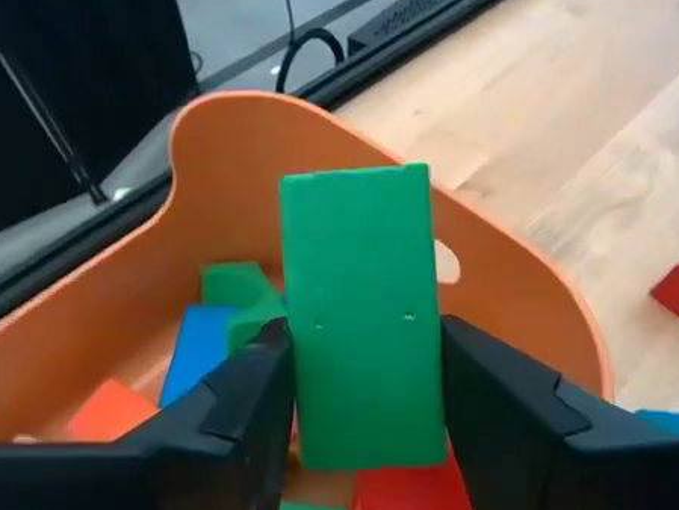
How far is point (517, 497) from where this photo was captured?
6.5 cm

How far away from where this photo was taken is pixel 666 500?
0.041 meters

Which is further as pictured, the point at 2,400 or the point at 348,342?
the point at 2,400

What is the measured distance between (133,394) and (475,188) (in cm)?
24.0

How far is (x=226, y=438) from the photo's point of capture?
0.059 metres

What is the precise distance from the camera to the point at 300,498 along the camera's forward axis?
21.1 cm

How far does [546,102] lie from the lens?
37.6 cm

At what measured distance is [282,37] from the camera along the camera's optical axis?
1893 mm

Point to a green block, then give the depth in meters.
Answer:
[363, 312], 0.098 meters

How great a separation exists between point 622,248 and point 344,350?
0.264 metres

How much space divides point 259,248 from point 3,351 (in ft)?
0.402

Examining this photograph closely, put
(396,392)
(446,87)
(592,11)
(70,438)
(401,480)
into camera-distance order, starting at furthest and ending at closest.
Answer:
(592,11) → (446,87) → (70,438) → (401,480) → (396,392)

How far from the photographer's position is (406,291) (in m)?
0.098

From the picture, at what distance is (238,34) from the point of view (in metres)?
1.921

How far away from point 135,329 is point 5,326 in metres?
0.061

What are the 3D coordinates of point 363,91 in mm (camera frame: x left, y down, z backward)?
(-18, -127, -384)

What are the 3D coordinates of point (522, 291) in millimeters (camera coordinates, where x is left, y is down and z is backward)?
(-60, 12, -163)

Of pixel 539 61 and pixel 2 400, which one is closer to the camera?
pixel 2 400

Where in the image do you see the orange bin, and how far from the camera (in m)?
(120, 312), 0.227 m
